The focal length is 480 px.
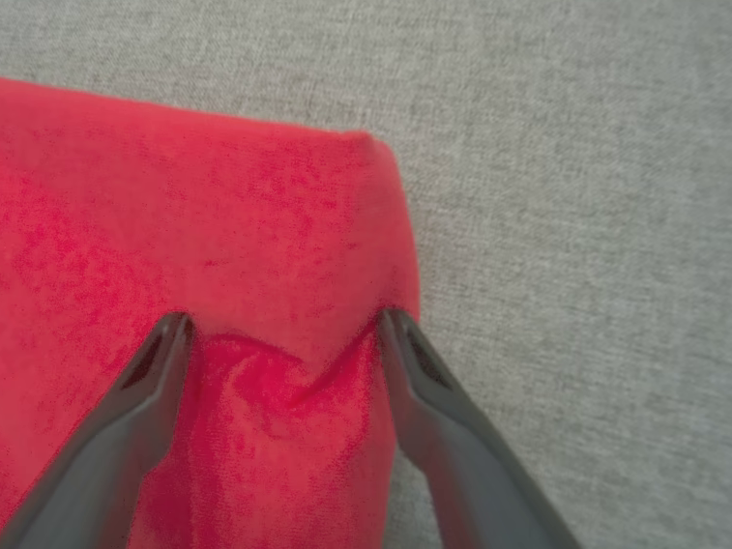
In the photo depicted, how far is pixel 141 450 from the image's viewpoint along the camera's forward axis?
0.072 meters

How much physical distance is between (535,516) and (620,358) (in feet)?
0.187

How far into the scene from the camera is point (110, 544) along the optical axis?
6.0 cm

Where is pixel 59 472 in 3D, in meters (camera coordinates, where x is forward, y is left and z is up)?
(0.059, 0.042, -0.028)

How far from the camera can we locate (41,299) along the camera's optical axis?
0.107m

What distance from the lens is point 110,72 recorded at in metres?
0.139

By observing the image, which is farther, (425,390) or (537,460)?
(537,460)

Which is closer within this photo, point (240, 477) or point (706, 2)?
point (240, 477)

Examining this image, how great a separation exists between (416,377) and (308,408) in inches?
1.25

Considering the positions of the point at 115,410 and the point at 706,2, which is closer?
the point at 115,410

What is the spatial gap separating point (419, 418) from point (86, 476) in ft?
0.174

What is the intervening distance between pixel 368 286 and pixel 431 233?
2.5 centimetres

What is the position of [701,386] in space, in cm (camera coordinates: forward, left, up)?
(11.1, -6.7, -2.3)

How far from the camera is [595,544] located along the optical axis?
0.341 feet

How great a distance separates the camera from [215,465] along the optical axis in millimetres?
104

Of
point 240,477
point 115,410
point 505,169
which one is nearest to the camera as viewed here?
point 115,410

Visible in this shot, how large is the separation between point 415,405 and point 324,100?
87 mm

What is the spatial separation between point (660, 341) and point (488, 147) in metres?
0.057

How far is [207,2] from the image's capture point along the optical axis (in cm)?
14.4

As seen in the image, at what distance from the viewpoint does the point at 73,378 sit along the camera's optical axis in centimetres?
11.0

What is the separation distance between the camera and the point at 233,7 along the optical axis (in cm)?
14.3

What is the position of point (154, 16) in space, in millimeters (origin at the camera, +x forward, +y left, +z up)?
(144, 67, 83)

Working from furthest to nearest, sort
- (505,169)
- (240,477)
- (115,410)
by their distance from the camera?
1. (505,169)
2. (240,477)
3. (115,410)
